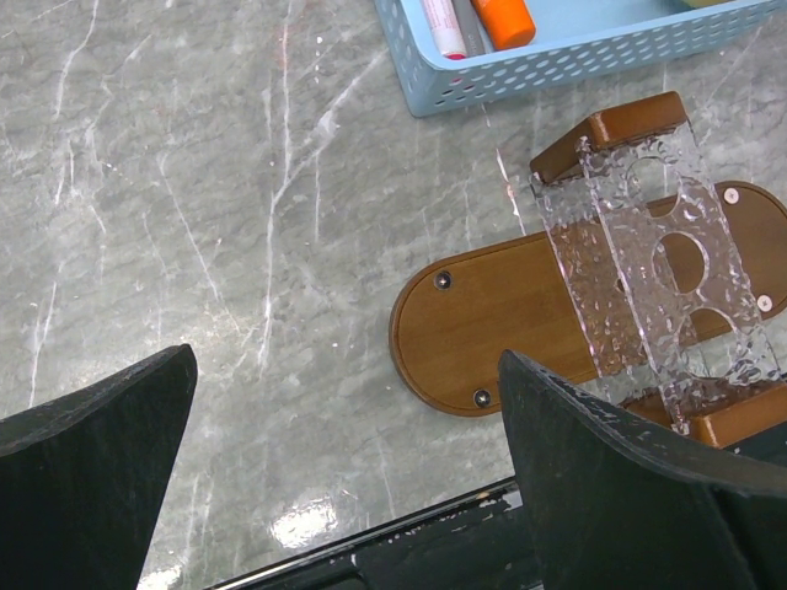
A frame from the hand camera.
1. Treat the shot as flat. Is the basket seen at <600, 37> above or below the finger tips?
Above
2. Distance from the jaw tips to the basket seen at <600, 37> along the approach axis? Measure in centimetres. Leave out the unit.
23.2
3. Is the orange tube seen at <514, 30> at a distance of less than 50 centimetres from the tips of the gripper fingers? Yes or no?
Yes
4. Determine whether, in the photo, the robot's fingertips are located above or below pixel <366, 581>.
Above
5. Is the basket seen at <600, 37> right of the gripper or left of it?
right
